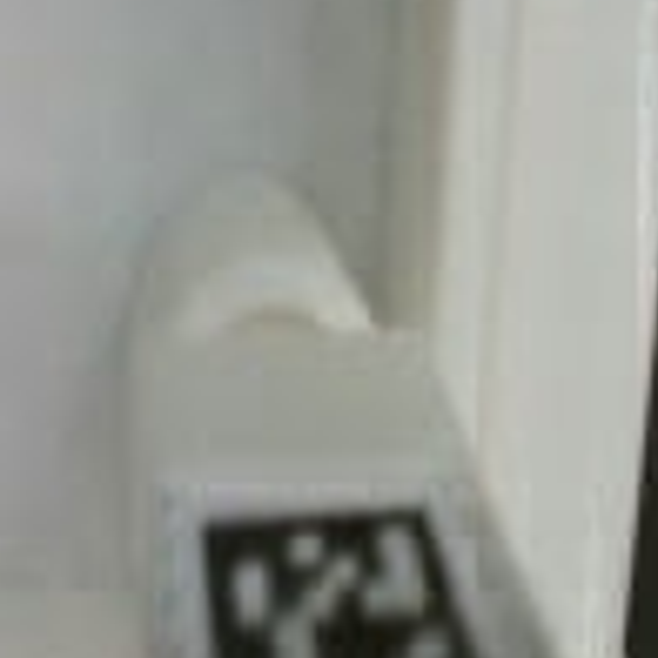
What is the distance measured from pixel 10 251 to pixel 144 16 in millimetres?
25

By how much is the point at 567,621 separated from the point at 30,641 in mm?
70

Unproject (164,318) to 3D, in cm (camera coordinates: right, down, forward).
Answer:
(-2.0, -0.1, 12.8)

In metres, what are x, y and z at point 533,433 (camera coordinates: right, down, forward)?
(0.025, 0.007, 0.131)

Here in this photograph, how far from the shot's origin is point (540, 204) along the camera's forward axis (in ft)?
0.414

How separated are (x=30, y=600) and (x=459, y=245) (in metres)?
0.067

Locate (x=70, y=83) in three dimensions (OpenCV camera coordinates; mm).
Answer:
(-34, -18, 139)

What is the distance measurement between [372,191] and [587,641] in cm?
4.4

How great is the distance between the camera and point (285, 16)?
14.3 cm

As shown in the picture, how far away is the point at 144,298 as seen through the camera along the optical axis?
5.51 inches

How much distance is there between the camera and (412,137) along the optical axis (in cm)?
13.7

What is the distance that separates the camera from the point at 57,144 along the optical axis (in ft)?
0.458

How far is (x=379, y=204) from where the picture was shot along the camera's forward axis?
0.492ft

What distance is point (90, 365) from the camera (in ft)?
0.478

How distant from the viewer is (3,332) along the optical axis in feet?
0.467

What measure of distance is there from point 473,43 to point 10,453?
0.232ft

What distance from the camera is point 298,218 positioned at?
137 mm
